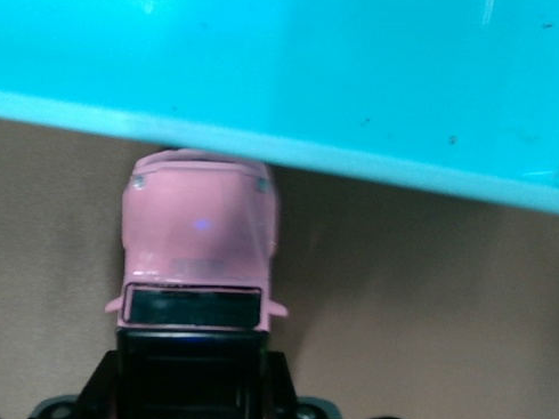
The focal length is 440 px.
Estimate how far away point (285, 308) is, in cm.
16.9
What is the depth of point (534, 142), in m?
0.167
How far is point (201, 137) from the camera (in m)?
0.139
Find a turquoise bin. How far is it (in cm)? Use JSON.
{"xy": [414, 63], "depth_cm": 16.4}
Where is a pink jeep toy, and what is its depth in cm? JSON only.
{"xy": [199, 209], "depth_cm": 13.6}
